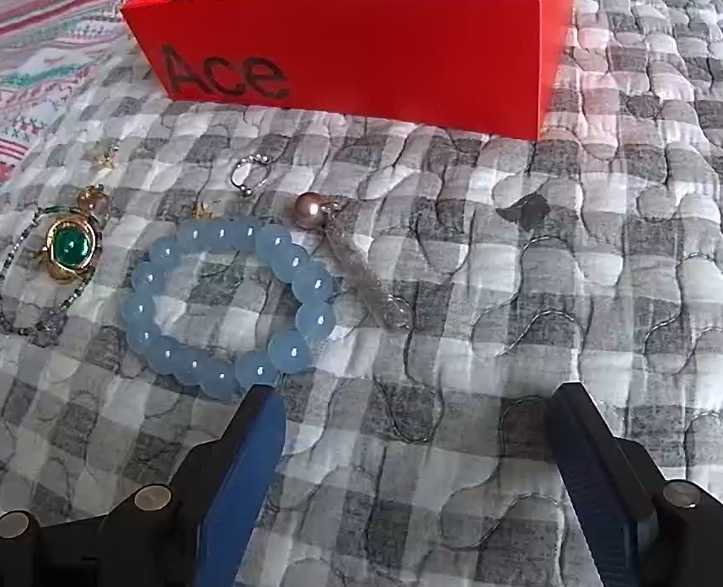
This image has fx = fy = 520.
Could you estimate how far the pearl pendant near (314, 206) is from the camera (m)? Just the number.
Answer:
0.167
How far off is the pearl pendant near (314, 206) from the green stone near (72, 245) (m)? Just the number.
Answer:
0.101
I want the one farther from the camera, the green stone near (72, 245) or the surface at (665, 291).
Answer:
green stone near (72, 245)
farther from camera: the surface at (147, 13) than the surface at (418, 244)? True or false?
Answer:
true
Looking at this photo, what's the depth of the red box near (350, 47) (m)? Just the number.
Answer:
0.164
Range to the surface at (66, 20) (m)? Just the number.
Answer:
0.495
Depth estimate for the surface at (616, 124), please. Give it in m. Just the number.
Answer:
0.164
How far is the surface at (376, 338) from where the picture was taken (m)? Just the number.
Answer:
0.144
